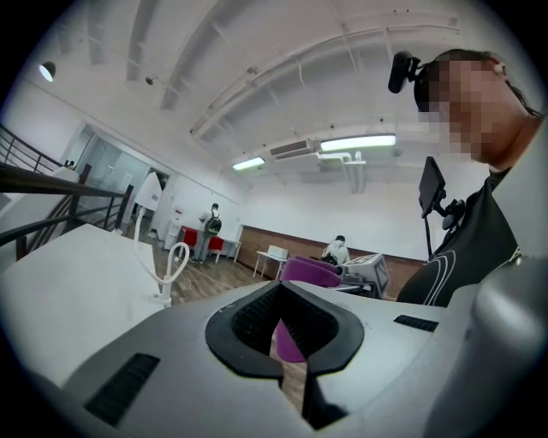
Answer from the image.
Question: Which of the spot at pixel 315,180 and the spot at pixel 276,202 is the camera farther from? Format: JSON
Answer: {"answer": "spot at pixel 276,202"}

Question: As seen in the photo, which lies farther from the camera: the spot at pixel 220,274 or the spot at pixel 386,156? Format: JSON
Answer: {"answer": "spot at pixel 220,274"}

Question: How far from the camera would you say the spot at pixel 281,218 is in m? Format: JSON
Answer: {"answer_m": 4.6}

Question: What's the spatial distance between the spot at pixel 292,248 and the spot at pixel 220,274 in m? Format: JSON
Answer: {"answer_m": 2.3}

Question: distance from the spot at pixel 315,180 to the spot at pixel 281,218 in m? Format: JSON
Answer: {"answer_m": 1.8}

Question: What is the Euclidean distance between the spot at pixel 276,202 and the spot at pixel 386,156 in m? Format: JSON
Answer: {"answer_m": 3.7}

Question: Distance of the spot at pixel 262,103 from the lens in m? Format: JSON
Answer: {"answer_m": 2.3}

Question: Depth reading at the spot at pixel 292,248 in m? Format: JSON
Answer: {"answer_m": 4.0}

